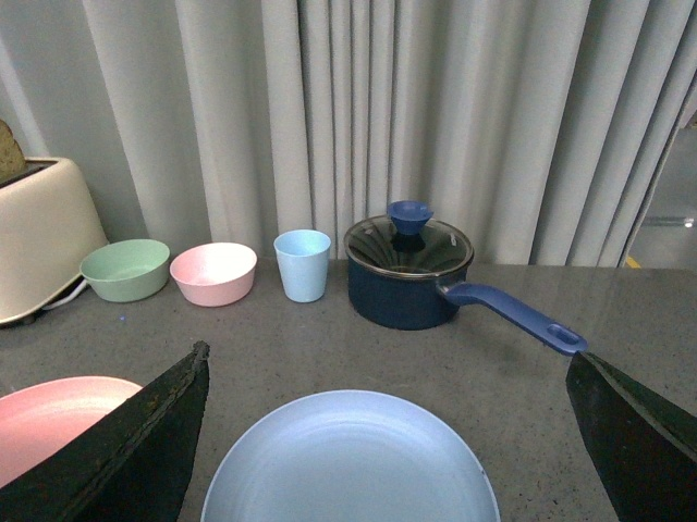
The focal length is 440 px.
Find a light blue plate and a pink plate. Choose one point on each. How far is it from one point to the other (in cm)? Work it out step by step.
Light blue plate: at (351, 462), depth ≈ 38.2 cm
Pink plate: at (54, 418), depth ≈ 41.1 cm
Gap in the image plane ≈ 28.5 cm
Depth gap = 41.1 - 38.2 = 2.9 cm
Total distance = √(gap in the image plane² + depth gap²) = √(28.5² + 2.9²) = 28.6 cm
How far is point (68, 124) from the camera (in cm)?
63.3
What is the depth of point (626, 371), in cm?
49.7
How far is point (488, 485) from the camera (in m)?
0.337
